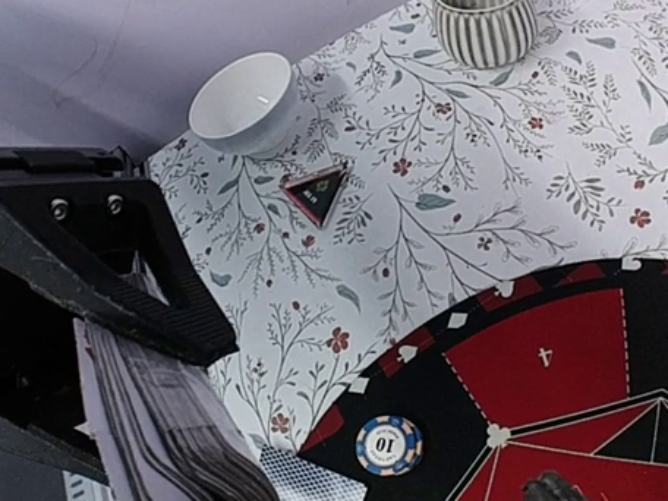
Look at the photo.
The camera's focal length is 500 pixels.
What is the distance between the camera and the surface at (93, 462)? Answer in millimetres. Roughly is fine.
133 millimeters
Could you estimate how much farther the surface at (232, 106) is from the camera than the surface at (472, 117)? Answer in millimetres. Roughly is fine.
73 millimeters
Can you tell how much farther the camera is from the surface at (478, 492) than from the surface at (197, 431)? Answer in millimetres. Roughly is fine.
191 millimeters
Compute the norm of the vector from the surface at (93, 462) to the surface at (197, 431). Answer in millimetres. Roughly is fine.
72 millimeters
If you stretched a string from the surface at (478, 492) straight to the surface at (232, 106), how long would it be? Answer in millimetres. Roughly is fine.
427 millimeters
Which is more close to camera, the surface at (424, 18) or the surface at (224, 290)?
The surface at (224, 290)
